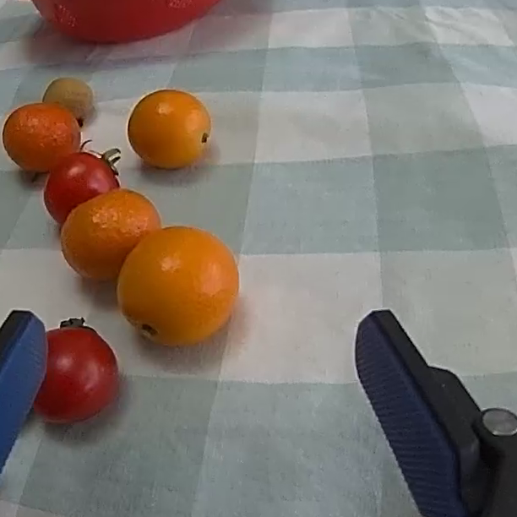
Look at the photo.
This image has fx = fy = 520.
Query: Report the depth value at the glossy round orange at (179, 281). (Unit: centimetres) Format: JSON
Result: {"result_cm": 16}
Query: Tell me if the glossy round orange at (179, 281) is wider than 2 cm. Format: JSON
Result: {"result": true}
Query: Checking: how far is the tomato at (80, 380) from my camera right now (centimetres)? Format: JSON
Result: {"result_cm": 14}
